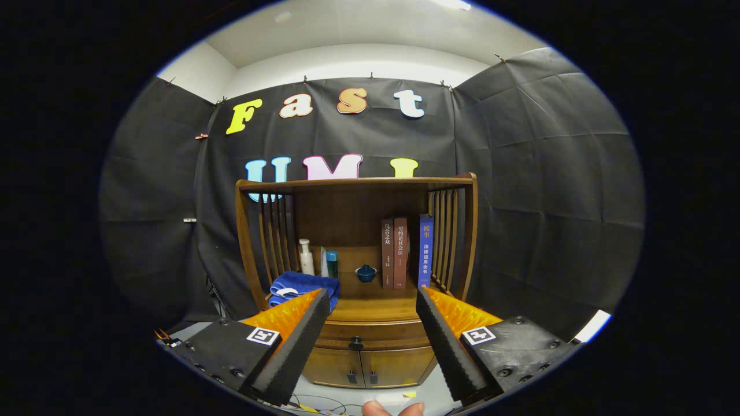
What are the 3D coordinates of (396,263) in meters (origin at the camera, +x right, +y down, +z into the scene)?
(0.067, 0.170, 0.567)

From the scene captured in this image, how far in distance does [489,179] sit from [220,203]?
1.65m

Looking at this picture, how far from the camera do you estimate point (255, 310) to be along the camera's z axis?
3.594 ft

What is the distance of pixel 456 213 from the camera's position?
0.47 meters

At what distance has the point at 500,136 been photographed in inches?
30.18

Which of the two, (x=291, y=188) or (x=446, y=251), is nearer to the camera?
(x=291, y=188)

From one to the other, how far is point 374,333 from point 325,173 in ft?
2.98

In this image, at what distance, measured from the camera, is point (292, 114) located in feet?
3.20

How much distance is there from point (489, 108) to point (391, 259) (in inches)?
43.45

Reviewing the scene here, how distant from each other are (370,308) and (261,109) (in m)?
1.47

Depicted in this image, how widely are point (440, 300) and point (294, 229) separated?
67.2 cm

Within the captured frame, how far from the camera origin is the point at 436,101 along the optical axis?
1.03m

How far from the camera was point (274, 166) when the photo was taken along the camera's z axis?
3.226 ft

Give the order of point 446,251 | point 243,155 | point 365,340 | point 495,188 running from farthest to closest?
point 243,155, point 495,188, point 446,251, point 365,340

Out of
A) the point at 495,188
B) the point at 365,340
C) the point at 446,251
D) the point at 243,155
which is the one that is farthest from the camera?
the point at 243,155

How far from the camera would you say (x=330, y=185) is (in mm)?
396

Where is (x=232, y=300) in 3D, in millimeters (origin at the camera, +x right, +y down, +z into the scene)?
(-1134, 774, 1026)

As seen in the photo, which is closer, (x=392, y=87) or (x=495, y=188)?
(x=495, y=188)

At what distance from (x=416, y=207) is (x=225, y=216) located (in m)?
1.17

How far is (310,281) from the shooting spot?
0.50 m

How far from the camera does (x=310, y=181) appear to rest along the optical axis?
0.37 metres

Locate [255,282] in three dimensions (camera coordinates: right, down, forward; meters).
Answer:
(-0.308, 0.199, 0.391)

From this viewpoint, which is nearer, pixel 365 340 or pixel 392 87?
pixel 365 340
